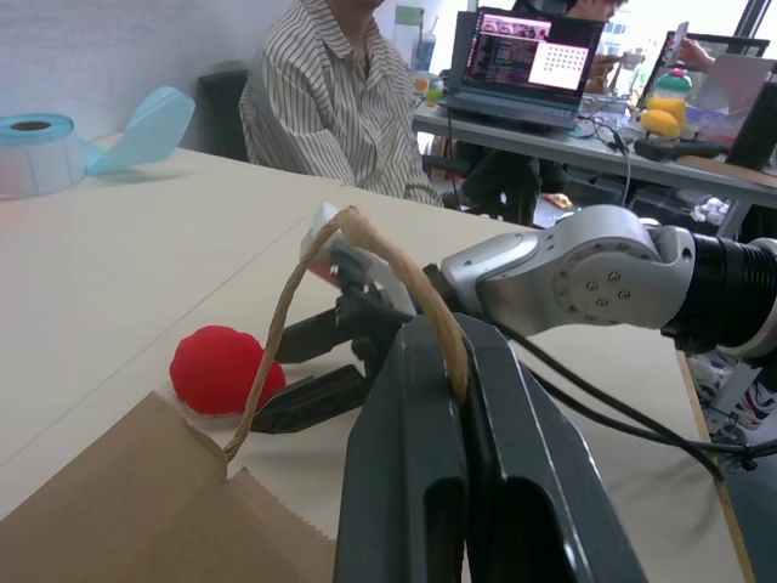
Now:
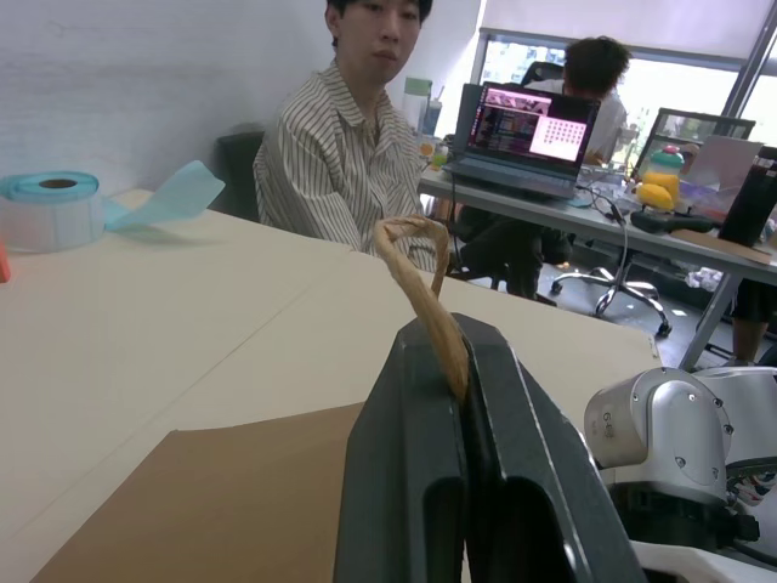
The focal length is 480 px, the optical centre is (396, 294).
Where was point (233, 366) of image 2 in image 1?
[221, 300]
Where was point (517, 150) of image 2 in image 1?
[516, 80]
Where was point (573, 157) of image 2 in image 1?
[574, 85]
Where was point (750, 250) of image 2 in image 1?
[759, 174]
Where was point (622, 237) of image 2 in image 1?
[624, 166]
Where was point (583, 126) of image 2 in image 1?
[585, 51]
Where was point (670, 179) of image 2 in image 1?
[676, 103]
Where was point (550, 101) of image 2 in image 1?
[550, 25]
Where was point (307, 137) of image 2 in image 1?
[293, 71]
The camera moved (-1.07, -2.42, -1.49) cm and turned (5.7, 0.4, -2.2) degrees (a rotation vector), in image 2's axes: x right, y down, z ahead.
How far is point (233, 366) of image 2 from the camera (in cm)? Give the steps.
Same point in image 1: (221, 300)
Lens distortion: small
Corrected for the turn = (221, 300) rotated by (-5.7, -0.4, 2.2) degrees = (215, 341)
Parallax in y = 341 - 366 = -25 px
Pixels from centre = 341 - 294 = 47 px
Depth = (focal length * move down - pixels from centre * move ahead) / parallax = (480 * (-2.42) - 47 * (-1.49)) / (-25) = (-1161.6 - (-70.03)) / (-25) = -1091.57 / (-25) = 43.7 cm
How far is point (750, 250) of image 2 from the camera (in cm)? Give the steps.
Same point in image 1: (759, 174)
Lens distortion: small
Corrected for the turn = (759, 174) rotated by (-5.7, -0.4, 2.2) degrees = (751, 238)
Parallax in y = 238 - 250 = -12 px
Pixels from centre = 238 - 294 = -56 px
Depth = (focal length * move down - pixels from centre * move ahead) / parallax = (480 * (-2.42) - (-56) * (-1.49)) / (-12) = (-1161.6 - 83.44) / (-12) = -1245.04 / (-12) = 103.8 cm
